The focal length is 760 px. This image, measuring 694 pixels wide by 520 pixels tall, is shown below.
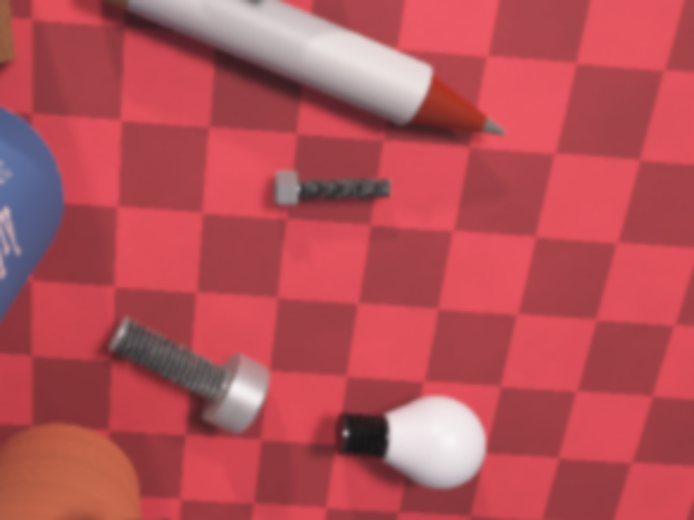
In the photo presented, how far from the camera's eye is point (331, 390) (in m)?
0.246

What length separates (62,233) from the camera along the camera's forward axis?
214 millimetres

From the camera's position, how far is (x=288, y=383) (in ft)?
0.797

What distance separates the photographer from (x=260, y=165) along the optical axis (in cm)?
22.0

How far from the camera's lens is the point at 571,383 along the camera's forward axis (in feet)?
0.857

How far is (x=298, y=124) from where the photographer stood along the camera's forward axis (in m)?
0.219

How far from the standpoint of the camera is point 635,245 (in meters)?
0.250

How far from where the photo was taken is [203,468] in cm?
24.7
